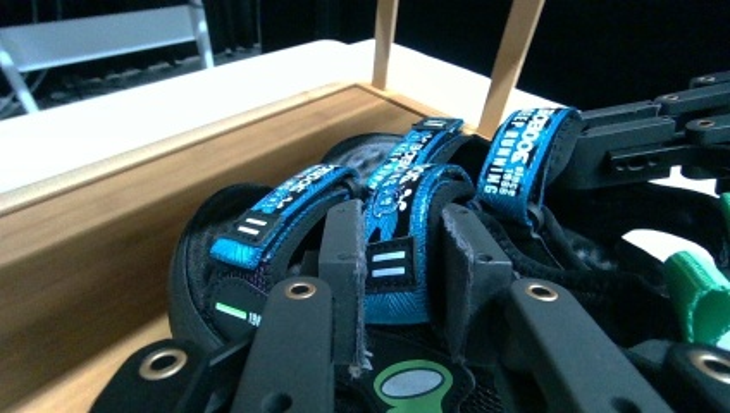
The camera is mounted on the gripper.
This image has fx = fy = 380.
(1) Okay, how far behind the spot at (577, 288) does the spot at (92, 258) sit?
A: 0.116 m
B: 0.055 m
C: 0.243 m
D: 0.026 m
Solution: A
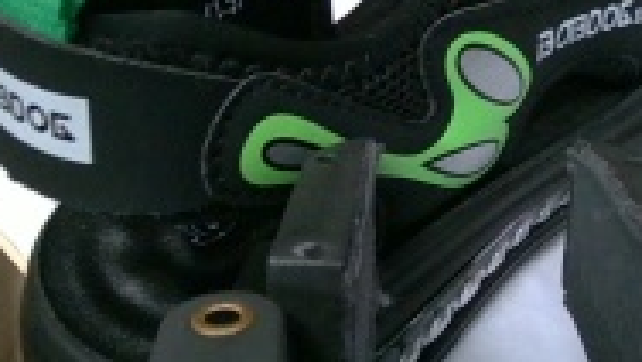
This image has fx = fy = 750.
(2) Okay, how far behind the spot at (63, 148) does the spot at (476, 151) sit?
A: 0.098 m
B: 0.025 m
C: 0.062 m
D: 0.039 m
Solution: B
